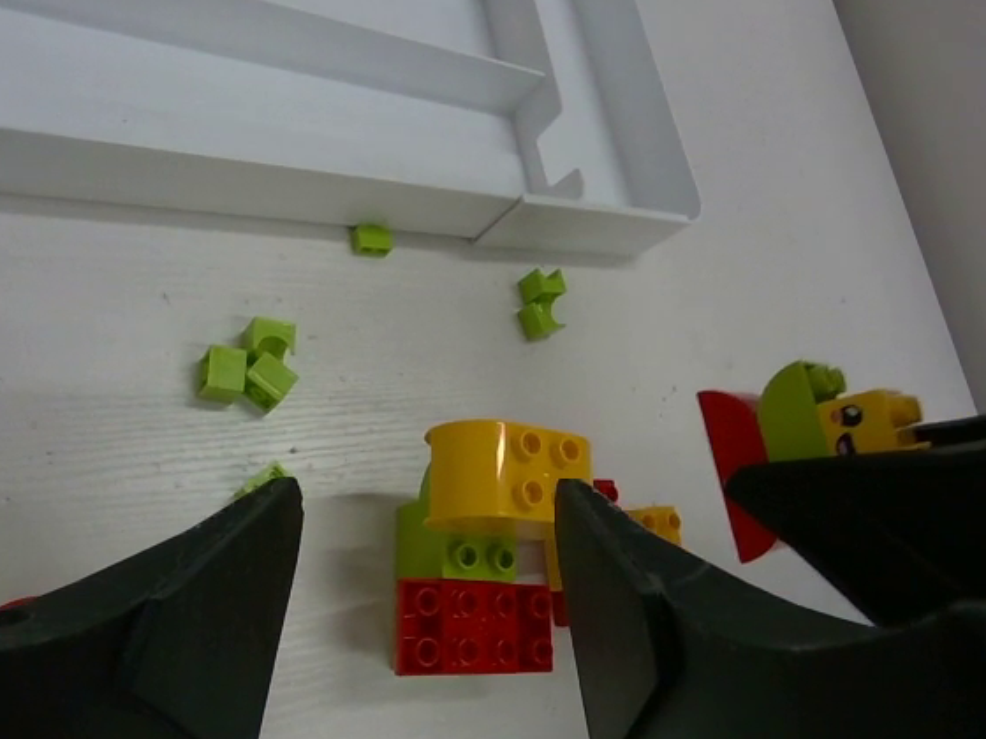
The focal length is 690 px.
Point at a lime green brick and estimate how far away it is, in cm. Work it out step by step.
Pixel: (270, 377)
Opposite edges: (252, 402), (283, 361)
Size in the image = sqrt((283 - 252)^2 + (402 - 361)^2) = 51 px
Physical size ≈ 1.9 cm
Distance = focal length * physical size / size in the image = 690 * 1.9 / 51 = 25.7 cm
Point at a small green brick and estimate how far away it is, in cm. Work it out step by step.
Pixel: (226, 363)
Opposite edges: (219, 400), (225, 347)
Size in the image = sqrt((225 - 219)^2 + (400 - 347)^2) = 53 px
Physical size ≈ 1.9 cm
Distance = focal length * physical size / size in the image = 690 * 1.9 / 53 = 24.7 cm
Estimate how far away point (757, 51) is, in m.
0.582
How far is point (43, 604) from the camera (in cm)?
8.1
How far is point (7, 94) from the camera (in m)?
0.240
